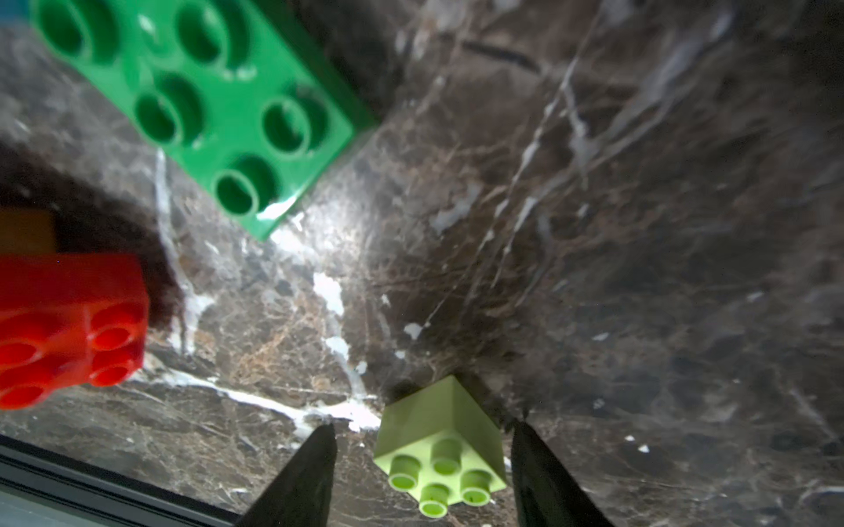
How wide is the light green brick, so I know how far to open the claw?
A. 3.7 cm B. 2.1 cm
A. 3.7 cm
How far off is the light green brick from whoever took this picture?
A. 5.7 cm B. 2.5 cm C. 8.7 cm D. 3.8 cm
C. 8.7 cm
